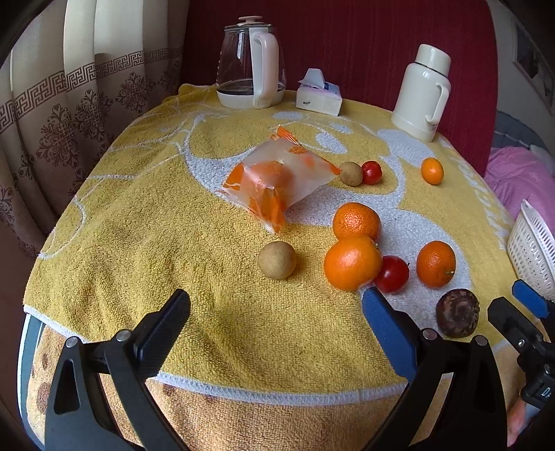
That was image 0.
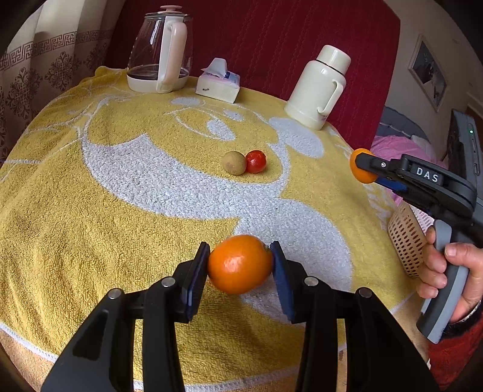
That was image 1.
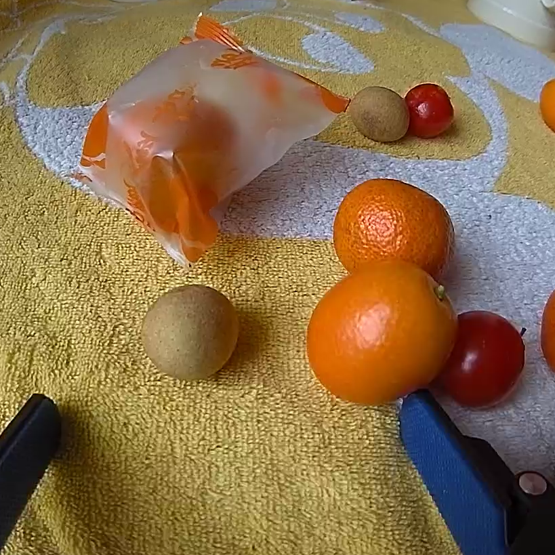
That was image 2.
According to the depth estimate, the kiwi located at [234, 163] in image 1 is twenty-one centimetres from the camera.
